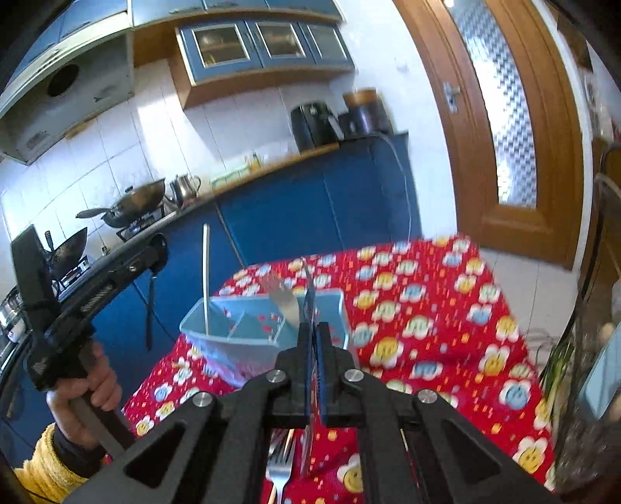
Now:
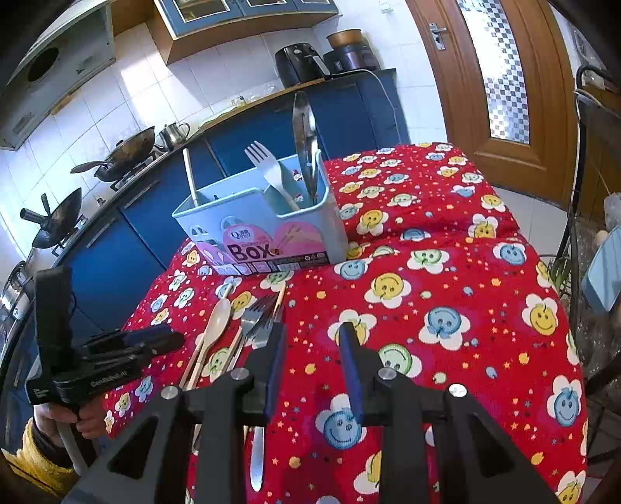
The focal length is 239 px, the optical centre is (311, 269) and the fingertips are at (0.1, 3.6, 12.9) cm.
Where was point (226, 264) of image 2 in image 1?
[237, 380]
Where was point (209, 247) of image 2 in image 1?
[220, 364]
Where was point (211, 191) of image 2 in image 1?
[223, 304]
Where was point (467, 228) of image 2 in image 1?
[478, 362]
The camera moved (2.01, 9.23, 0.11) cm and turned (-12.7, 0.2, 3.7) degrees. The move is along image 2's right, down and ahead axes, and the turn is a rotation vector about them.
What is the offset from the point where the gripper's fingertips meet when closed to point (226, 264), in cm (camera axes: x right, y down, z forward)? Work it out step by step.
In image 1: (237, 380)
Lens distortion: too large to triangulate
Depth by eye ≈ 29.4 cm
Right of the camera ≈ -10.9 cm
Down from the camera ≈ -0.6 cm
Offset = (right, down, depth) - fingertips = (-10.9, -0.6, 29.4) - (0.1, 3.6, 12.9) = (-11.0, -4.2, 16.5) cm
Between the fingers? no
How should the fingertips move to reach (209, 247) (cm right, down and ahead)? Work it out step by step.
In image 1: (220, 364)
Lens distortion: too large to triangulate
Depth by eye ≈ 26.9 cm
Right of the camera ≈ -12.3 cm
Down from the camera ≈ -2.7 cm
Offset = (right, down, depth) - fingertips = (-12.3, -2.7, 26.9) - (0.1, 3.6, 12.9) = (-12.4, -6.3, 14.0) cm
Between the fingers? no
